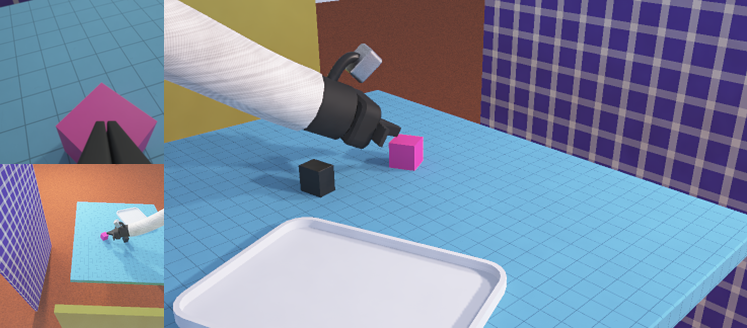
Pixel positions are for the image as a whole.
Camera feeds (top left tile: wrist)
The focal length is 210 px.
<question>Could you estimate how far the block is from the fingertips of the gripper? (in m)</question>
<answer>0.022 m</answer>
